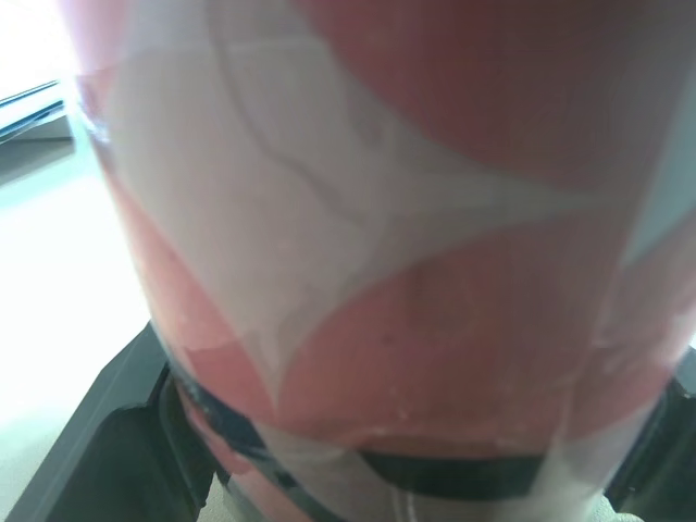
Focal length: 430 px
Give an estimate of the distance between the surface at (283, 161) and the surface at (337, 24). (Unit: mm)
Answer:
about 15 mm
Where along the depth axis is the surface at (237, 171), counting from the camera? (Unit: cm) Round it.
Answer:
about 5 cm
